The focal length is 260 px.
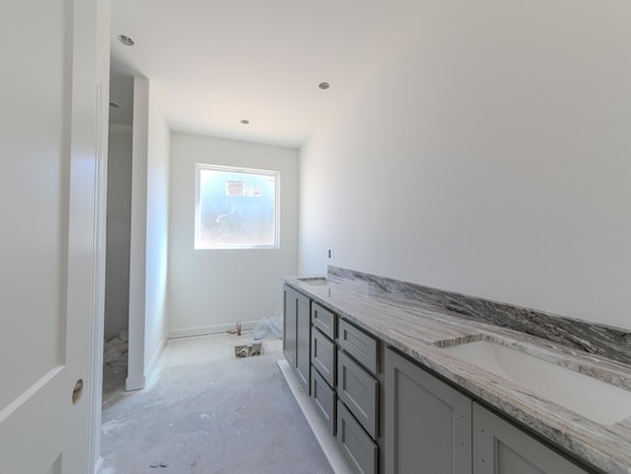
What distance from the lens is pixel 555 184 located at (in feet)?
3.57

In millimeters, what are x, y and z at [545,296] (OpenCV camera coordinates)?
(952, 249, 1116)

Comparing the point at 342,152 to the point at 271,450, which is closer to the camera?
the point at 271,450

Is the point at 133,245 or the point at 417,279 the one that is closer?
the point at 417,279

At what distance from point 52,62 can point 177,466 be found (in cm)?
198

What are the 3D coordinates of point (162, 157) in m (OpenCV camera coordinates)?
(-1.72, -0.89, 2.87)

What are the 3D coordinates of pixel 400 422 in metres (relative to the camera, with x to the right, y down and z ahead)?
(0.35, 0.76, 1.09)

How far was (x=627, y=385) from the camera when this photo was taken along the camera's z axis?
2.55 ft

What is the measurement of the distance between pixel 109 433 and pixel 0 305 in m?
1.96

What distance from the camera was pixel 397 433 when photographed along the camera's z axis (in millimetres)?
1105

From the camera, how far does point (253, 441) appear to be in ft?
5.60

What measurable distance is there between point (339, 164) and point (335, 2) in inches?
55.8

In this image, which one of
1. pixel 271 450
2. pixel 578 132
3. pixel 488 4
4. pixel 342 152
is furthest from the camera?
pixel 342 152

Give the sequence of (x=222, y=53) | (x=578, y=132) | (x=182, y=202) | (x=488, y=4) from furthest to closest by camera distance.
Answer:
(x=182, y=202)
(x=222, y=53)
(x=488, y=4)
(x=578, y=132)

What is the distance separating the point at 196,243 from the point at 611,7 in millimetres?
3808

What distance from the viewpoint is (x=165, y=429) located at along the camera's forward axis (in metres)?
1.79

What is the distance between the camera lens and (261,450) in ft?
5.37

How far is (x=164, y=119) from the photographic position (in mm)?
2889

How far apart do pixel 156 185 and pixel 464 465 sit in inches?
119

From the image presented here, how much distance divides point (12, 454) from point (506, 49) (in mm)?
2085

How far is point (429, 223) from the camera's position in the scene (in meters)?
1.69

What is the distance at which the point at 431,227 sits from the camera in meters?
1.67

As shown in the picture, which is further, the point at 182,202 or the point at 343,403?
the point at 182,202
